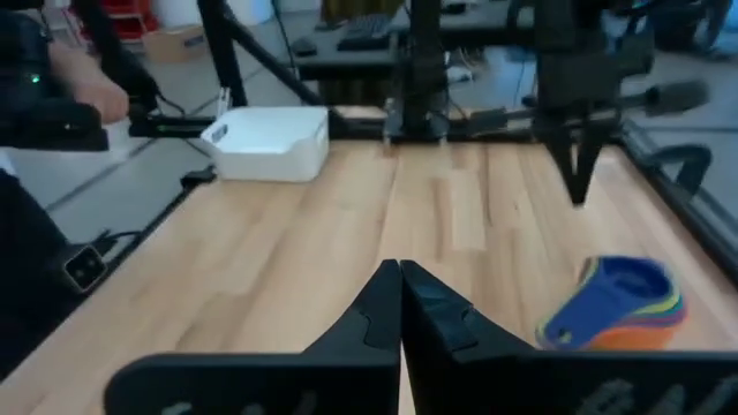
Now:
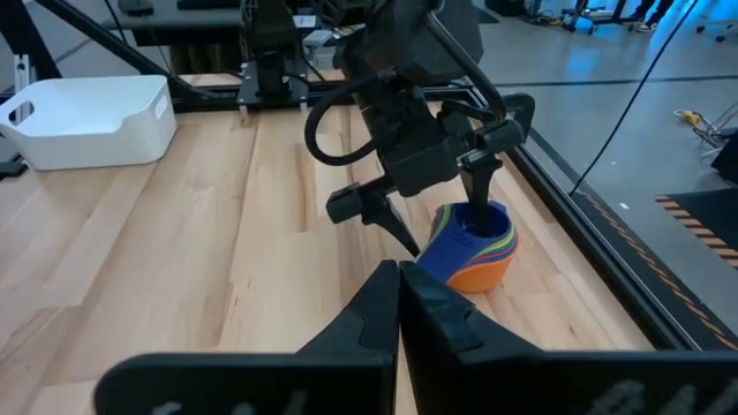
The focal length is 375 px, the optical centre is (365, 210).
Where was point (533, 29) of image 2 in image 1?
[706, 66]
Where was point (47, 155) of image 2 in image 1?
[233, 167]
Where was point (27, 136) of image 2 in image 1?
[221, 151]
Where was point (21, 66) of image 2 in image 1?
[224, 96]
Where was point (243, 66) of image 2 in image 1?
[389, 100]
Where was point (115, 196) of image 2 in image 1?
[277, 207]
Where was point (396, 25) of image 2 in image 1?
moved
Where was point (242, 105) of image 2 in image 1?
[387, 137]
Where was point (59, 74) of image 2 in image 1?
[246, 102]
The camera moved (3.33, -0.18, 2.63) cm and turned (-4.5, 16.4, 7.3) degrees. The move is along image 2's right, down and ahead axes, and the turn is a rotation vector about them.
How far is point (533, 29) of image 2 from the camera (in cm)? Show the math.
Match in image 1: (706, 66)
Lens distortion: small
With the camera's turn undone = (706, 66) rotated by (4.5, -16.4, -7.3) degrees = (536, 30)
Shift in x = 536 − 533 = 3 px, too small to triangulate
Depth by eye ≈ 404.0 cm
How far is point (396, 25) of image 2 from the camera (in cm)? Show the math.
Match in image 1: it moved, so can't triangulate
Depth by eye ≈ 23.7 cm
